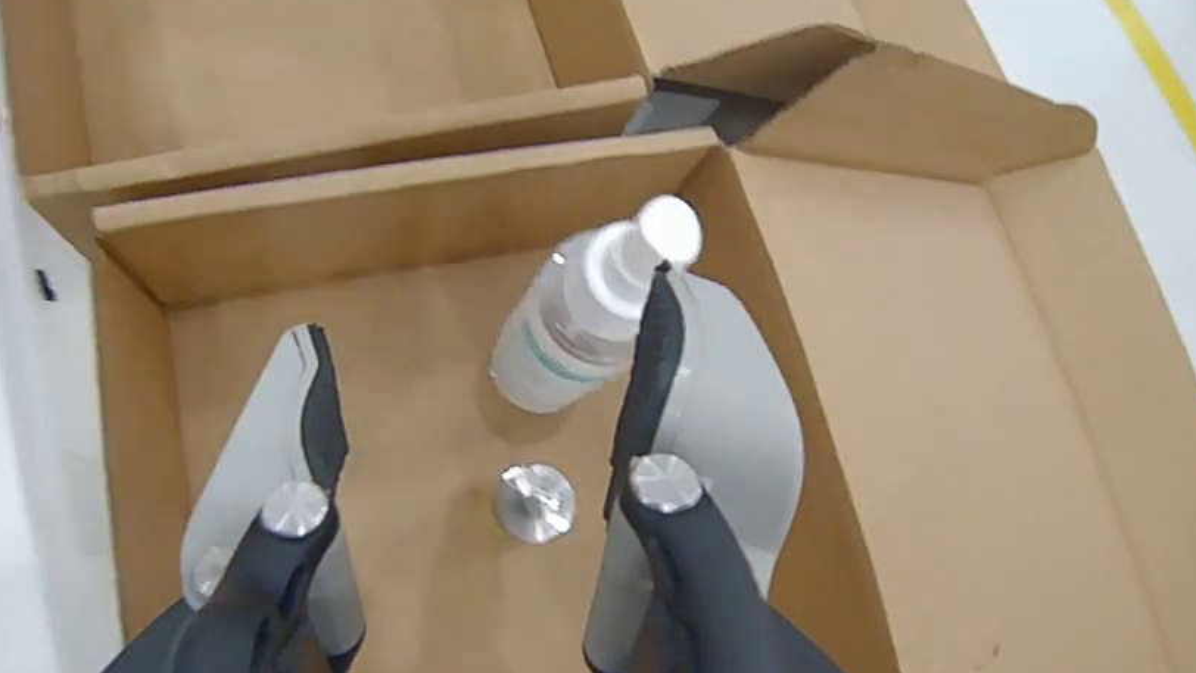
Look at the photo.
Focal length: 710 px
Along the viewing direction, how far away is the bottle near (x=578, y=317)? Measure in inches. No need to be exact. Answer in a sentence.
The z-distance from the camera to the bottle near (x=578, y=317) is 7 inches.
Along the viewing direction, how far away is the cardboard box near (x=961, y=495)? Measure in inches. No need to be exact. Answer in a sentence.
The z-distance from the camera to the cardboard box near (x=961, y=495) is 10 inches.
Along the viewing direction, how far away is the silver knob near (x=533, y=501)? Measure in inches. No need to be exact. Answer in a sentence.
The z-distance from the camera to the silver knob near (x=533, y=501) is 9 inches.
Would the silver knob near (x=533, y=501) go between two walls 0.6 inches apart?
no
